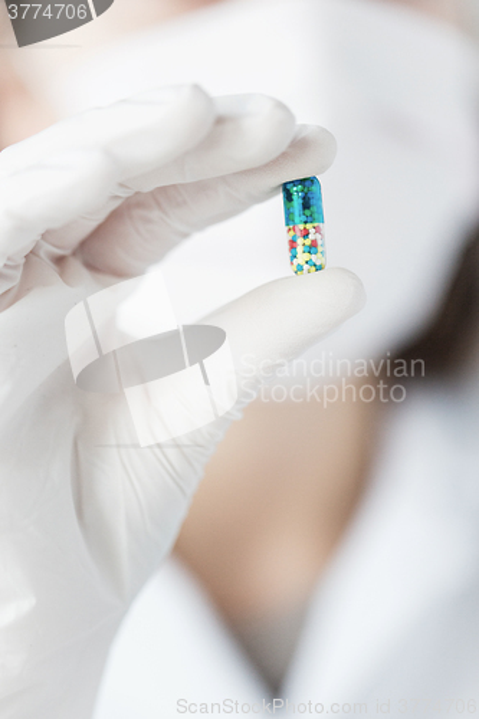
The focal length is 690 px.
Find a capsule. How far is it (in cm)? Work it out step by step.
Pixel: (305, 225)
Edges: (301, 180), (308, 272)
Span in the image = √((308 - 301)² + (272 - 180)²) = 92 px
True span ≈ 2.0 cm
Depth = focal length × true span / span in the image = 690 × 2.0 / 92 = 15.0 cm
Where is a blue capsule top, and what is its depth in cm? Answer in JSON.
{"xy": [302, 202], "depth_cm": 14.7}
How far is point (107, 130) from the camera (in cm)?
12.4
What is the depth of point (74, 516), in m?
0.162
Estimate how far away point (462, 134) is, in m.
0.214
